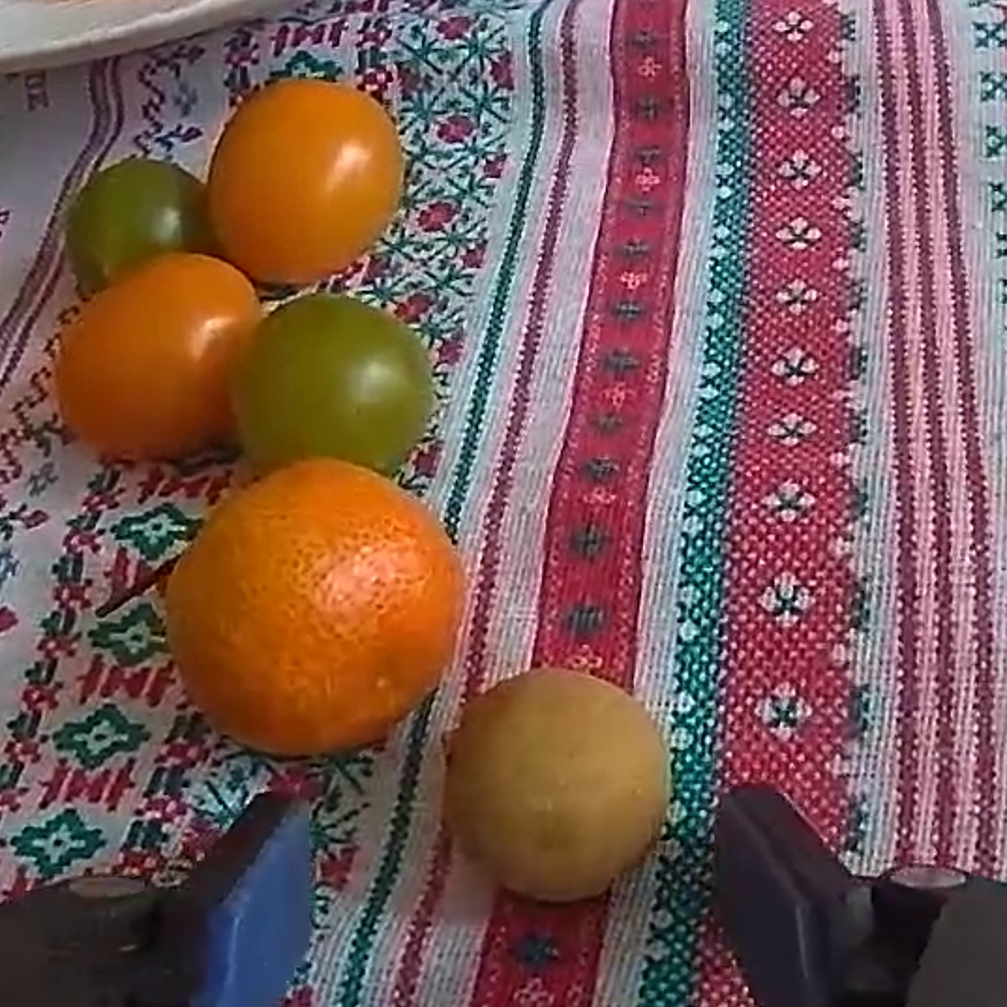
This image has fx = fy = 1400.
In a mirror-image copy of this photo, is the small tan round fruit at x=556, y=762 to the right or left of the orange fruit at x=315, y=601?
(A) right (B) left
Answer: B
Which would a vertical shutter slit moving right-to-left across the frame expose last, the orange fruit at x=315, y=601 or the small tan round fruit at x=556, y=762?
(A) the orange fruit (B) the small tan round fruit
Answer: A
